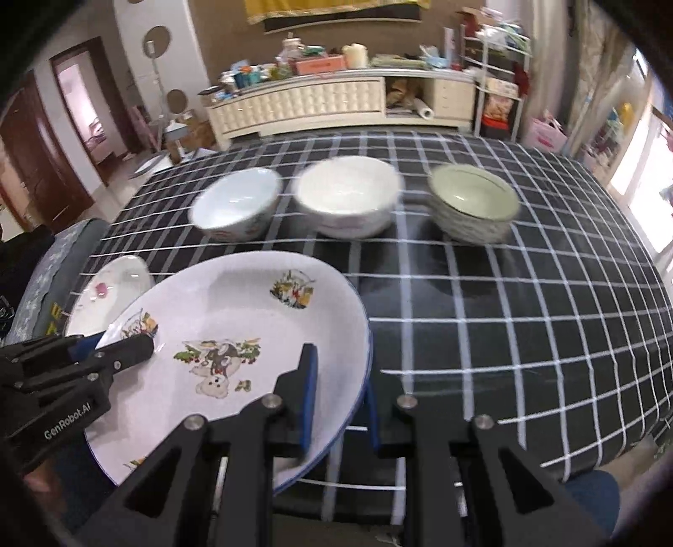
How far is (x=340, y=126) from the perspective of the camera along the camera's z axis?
4.653 ft

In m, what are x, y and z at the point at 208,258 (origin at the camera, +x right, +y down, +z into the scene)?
(-0.158, -0.033, 0.288)

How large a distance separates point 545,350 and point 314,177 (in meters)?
0.300

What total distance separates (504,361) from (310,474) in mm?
180

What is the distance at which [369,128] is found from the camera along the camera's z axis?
55.07 inches

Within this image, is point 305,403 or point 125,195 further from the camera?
point 125,195

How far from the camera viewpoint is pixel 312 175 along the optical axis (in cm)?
26.9

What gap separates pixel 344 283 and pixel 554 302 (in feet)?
0.772

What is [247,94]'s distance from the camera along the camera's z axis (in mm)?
1179

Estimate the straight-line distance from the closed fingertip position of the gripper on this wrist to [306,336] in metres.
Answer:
0.022

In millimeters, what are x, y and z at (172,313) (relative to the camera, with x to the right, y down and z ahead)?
(-113, 19, 151)

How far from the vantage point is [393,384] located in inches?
3.41

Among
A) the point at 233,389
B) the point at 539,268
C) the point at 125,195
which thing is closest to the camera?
the point at 233,389

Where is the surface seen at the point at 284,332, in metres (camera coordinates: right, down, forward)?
(-0.030, 0.027, 0.144)

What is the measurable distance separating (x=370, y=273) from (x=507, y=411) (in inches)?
7.07

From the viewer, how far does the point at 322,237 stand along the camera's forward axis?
0.282 m

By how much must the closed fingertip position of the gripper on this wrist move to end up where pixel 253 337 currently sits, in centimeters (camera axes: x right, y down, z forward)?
(-5.0, -0.6, 1.4)

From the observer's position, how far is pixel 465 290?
0.224m

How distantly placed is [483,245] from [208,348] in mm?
278

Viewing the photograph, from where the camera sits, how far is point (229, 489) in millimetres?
41

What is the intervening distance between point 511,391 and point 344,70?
1.599 metres

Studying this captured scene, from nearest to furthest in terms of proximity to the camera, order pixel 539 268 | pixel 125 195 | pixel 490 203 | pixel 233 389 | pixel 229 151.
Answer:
pixel 233 389 → pixel 539 268 → pixel 490 203 → pixel 229 151 → pixel 125 195

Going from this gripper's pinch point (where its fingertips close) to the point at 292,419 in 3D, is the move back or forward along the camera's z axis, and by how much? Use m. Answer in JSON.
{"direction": "back", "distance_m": 0.058}

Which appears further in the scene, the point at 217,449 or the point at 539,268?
the point at 539,268

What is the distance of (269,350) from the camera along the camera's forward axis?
0.136 m

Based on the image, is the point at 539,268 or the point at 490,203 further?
the point at 490,203

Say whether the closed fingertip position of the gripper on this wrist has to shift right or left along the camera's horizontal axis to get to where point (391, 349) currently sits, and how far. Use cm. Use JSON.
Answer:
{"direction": "right", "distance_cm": 4.4}
